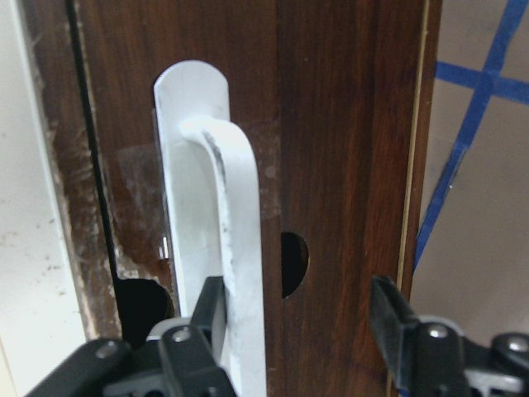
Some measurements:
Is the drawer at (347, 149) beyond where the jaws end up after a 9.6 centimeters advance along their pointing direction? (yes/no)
no
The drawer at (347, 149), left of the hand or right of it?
right
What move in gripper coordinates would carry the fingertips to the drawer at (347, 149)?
2.8 centimeters right, 5.3 centimeters up and 5.9 centimeters forward
